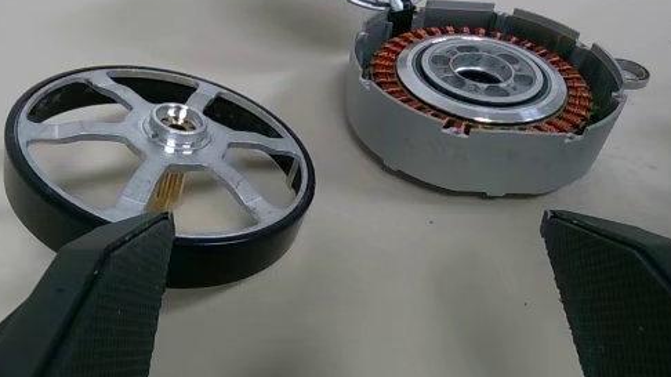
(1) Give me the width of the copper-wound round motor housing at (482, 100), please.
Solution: around 8.6 centimeters
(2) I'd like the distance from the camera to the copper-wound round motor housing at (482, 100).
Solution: around 17.9 centimeters
